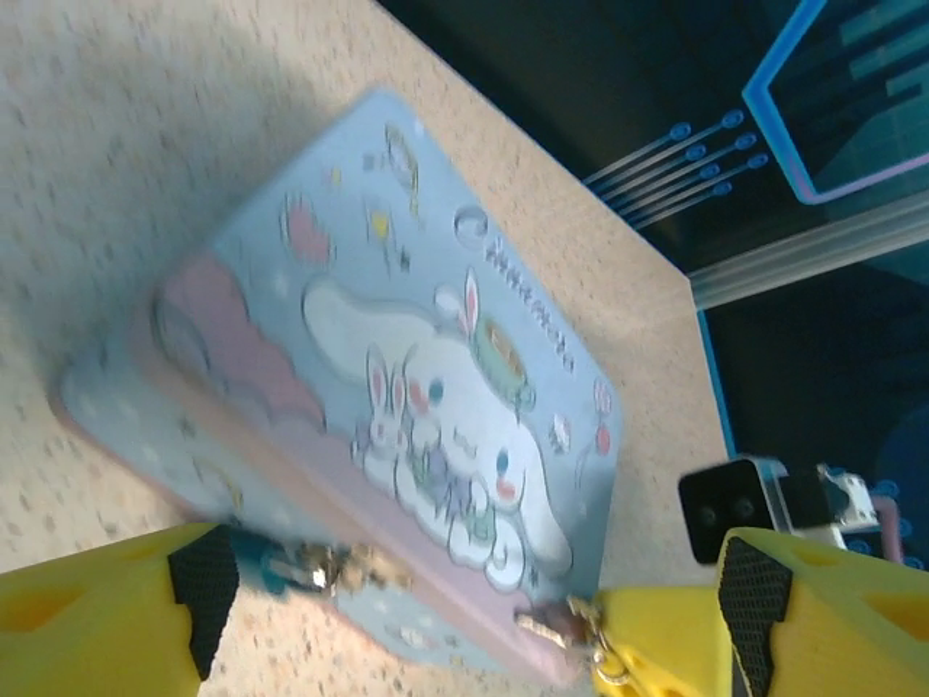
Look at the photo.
Operator: Along the approach vector, what's the offset from the TCP to the cartoon-printed tin @ x=356, y=373 (millimetres)? Roughly is fine. Write numbers in words.
Robot: fifty-seven millimetres
Operator: Is the gripper's aim off the cartoon-printed tin @ x=356, y=373 by no more than 10 millimetres?
Robot: no
